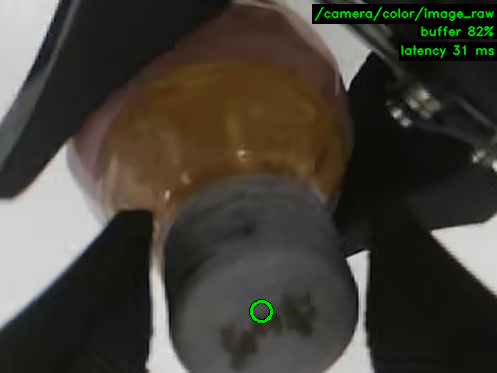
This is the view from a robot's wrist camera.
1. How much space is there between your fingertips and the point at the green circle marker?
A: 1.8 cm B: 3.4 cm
A
